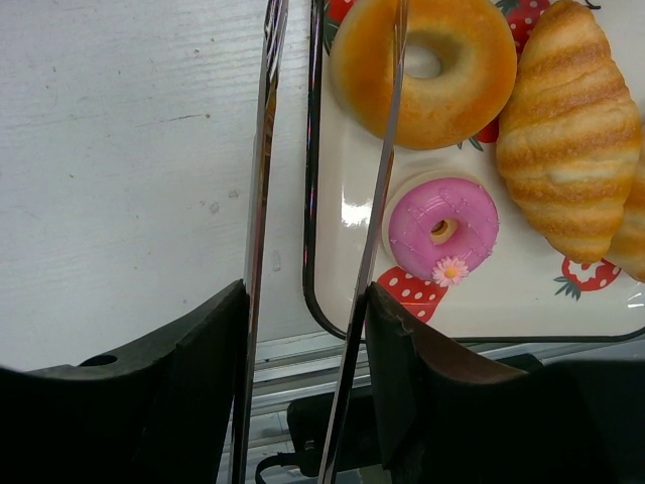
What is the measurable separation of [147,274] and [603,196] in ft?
0.894

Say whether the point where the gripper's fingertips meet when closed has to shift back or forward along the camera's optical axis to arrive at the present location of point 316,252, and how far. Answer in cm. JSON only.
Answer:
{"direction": "forward", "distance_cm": 10.5}

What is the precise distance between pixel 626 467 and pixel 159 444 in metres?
0.067

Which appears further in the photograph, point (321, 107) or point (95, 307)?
point (95, 307)

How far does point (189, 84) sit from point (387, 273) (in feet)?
0.554

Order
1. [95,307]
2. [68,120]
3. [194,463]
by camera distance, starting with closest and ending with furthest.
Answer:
[194,463] → [68,120] → [95,307]

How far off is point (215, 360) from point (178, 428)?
2.6 cm

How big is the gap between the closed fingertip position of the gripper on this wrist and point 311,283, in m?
0.102

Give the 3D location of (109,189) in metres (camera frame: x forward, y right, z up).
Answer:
(0.240, -0.131, 0.036)

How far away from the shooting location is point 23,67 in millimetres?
216

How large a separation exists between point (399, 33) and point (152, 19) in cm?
13.4

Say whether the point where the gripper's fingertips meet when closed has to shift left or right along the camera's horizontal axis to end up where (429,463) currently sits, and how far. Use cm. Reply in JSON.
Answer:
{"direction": "right", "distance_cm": 2.5}

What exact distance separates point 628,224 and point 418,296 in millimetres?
132

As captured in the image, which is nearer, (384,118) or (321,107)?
(384,118)

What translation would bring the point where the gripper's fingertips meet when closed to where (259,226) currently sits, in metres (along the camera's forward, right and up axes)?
(0.105, -0.034, 0.030)

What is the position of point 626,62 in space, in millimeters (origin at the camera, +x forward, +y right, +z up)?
(237, 184, 113)

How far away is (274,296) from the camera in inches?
10.67

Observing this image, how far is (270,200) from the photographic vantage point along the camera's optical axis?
0.250 metres

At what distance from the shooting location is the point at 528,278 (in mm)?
277

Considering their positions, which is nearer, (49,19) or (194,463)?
(194,463)

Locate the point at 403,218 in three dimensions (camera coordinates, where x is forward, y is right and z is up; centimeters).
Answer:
(22.6, 4.6, 1.7)

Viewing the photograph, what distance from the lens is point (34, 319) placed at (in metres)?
0.262

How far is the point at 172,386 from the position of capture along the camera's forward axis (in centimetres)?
7.4

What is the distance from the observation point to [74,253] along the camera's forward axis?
0.822 feet

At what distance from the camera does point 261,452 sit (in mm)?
315

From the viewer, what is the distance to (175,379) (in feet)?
0.247

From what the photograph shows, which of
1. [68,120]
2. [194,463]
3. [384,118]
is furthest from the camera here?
[68,120]
